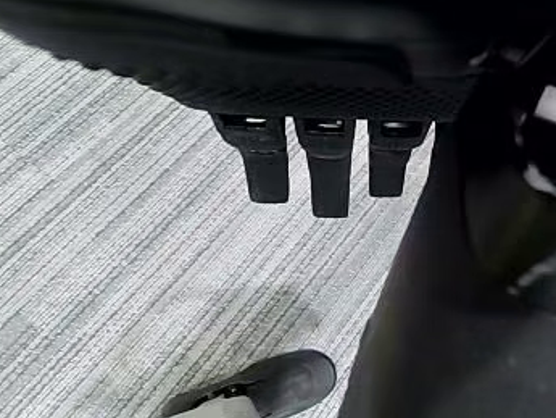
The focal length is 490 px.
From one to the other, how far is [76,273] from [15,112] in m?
0.218

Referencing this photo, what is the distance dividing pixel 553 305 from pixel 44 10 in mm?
77

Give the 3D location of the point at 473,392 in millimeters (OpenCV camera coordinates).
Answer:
(32, 31, 77)

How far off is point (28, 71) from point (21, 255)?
23.6 cm

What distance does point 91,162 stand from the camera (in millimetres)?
686

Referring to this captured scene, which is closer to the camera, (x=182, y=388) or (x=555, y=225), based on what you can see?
(x=555, y=225)

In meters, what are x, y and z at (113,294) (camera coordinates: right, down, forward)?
(-0.193, 0.104, 0.652)

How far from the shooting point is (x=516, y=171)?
0.203ft

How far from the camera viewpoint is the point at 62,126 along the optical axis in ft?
2.275

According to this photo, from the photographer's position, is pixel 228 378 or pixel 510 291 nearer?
pixel 510 291

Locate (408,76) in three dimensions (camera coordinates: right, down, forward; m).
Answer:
(0.019, -0.019, 0.068)

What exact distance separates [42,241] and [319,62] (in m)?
0.658

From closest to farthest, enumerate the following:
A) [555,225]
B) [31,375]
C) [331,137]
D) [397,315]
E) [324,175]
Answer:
[555,225] < [397,315] < [331,137] < [324,175] < [31,375]

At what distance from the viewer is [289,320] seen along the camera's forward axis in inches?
25.74

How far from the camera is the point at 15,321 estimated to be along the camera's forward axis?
640 millimetres

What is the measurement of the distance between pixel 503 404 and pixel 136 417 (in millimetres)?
620

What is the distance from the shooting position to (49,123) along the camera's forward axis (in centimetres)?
69.3

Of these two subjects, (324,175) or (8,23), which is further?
(324,175)

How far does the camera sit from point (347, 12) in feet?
0.191

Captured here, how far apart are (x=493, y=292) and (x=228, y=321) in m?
0.605

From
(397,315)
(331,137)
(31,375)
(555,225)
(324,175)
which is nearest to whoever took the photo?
(555,225)

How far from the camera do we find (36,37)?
0.072 metres

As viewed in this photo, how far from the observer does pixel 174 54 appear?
7.0cm
